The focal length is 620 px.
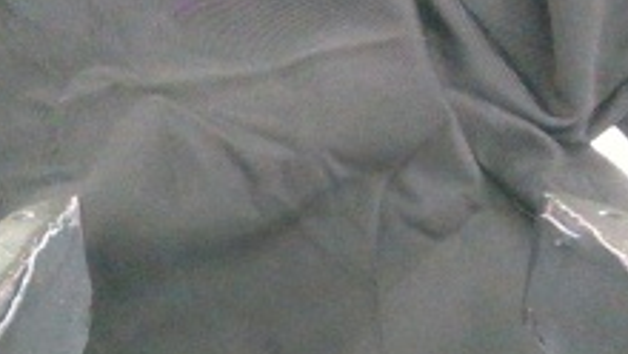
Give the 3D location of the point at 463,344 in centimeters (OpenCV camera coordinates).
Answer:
(3.2, 3.7, 13.9)

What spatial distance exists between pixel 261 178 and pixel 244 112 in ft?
0.056

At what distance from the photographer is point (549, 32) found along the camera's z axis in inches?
7.38

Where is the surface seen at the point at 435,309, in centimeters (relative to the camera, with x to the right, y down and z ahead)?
(2.6, 2.9, 14.0)

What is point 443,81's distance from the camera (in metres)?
0.169

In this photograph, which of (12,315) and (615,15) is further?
(615,15)

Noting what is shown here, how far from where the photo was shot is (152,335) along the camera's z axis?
0.117 m

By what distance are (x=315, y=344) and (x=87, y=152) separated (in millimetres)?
63

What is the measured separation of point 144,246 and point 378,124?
0.215 feet

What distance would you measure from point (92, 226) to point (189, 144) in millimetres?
29

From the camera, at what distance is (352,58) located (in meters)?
0.162

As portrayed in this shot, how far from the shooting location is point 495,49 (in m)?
0.180

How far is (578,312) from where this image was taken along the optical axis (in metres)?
0.085

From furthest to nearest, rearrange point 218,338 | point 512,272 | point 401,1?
point 401,1
point 512,272
point 218,338

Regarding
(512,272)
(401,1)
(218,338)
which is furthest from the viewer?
(401,1)

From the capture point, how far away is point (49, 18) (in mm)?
139

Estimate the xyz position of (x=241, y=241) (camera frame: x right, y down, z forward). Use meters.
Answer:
(-0.016, 0.014, 0.132)

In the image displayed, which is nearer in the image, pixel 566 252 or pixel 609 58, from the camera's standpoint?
pixel 566 252

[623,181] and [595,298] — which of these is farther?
[623,181]

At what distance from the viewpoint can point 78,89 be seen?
0.440 feet

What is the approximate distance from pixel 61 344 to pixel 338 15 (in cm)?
11.7

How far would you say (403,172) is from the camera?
0.152 m

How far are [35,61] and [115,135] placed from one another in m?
0.025
